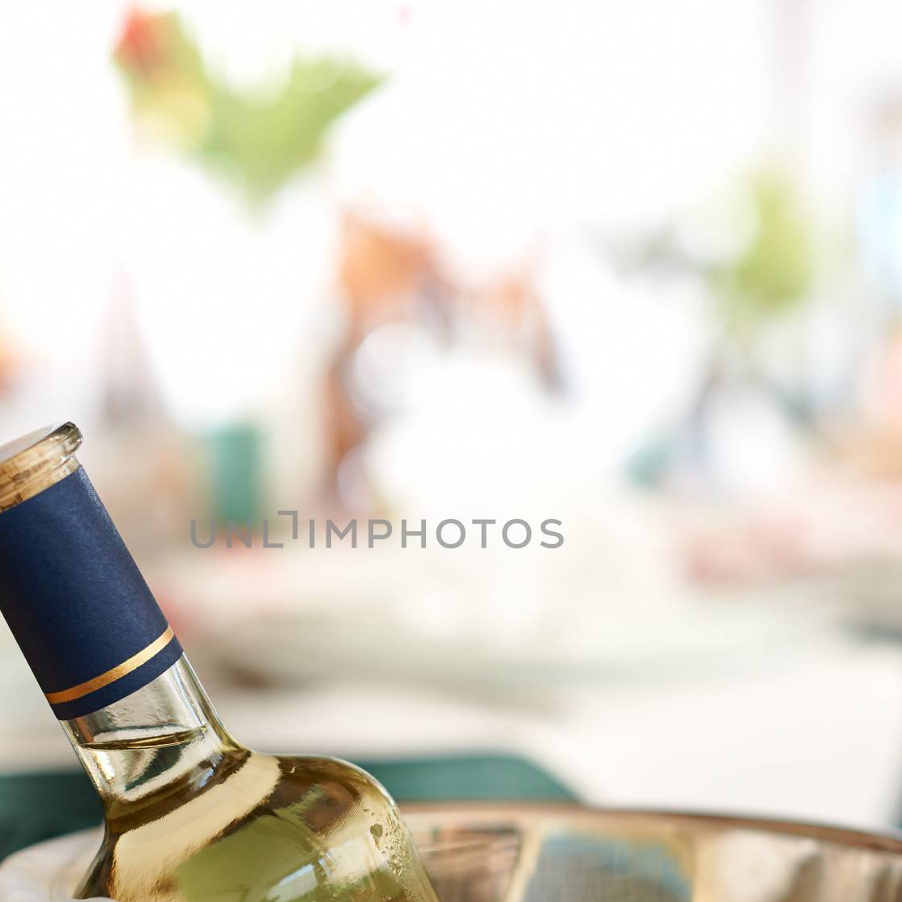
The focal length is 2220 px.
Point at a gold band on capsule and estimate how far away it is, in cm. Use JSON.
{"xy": [112, 673], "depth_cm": 45.8}
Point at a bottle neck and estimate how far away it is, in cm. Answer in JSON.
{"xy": [151, 740], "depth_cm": 47.5}
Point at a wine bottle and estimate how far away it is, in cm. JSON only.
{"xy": [173, 735], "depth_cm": 47.8}
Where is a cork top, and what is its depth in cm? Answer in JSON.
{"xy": [6, 476], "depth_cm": 44.1}
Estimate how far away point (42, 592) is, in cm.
45.2
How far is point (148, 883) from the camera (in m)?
0.462
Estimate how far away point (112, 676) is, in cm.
45.8
